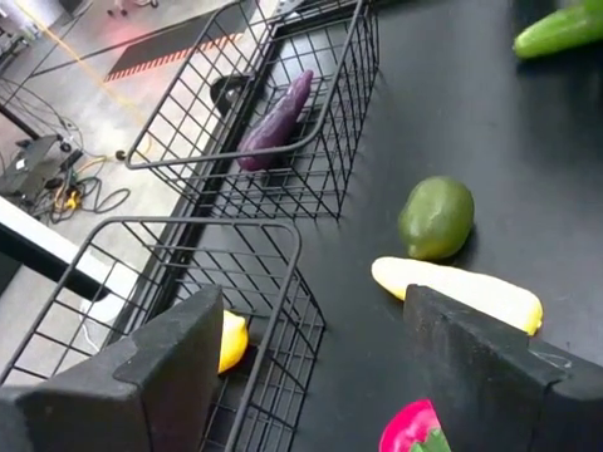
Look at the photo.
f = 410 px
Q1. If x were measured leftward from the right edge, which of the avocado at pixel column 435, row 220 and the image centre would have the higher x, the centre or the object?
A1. The centre

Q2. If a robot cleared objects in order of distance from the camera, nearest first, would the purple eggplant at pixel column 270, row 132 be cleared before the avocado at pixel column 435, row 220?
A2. No

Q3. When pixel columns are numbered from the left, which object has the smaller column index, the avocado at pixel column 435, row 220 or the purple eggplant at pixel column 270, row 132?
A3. The purple eggplant

